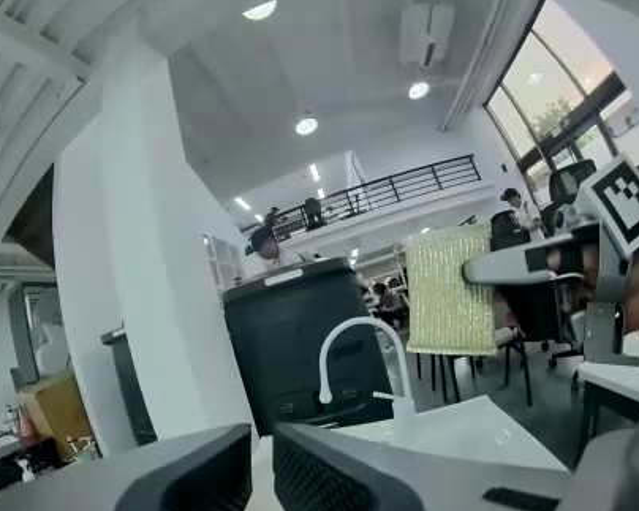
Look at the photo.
Prompt: The spot at pixel (470,236) is less than 0.1 m from camera, true?
Response: No.

Prompt: Distance of the spot at pixel (481,246) from the lens? Use a full sentence.
Response: The spot at pixel (481,246) is at a depth of 0.226 m.

Prompt: Which one is closer up, the spot at pixel (219,266) or the spot at pixel (391,423)? Use a full sentence.
Response: Between the spot at pixel (219,266) and the spot at pixel (391,423), the one more in the foreground is the spot at pixel (391,423).

Prompt: Estimate the camera's range to the spot at pixel (374,223). Use a full sentence.
Response: The camera sees the spot at pixel (374,223) at a depth of 5.908 m.

Prompt: What's the distance from my viewpoint to the spot at pixel (462,410)? Use a full sentence.
Response: The spot at pixel (462,410) lies at roughly 0.536 m from the camera.

Prompt: So is the spot at pixel (200,263) further from the camera than 0.3 m, would you say?
Response: Yes.

Prompt: I'd like to know the distance between the spot at pixel (219,266) and the spot at pixel (481,246). Use a full sentence.
Response: Taking depth into account, the spot at pixel (219,266) and the spot at pixel (481,246) are 2.321 m apart.

Prompt: How far is the spot at pixel (462,410) located from the spot at pixel (200,263)? Use a full sentence.
Response: The estimated distance from the spot at pixel (200,263) to the spot at pixel (462,410) is 0.886 m.

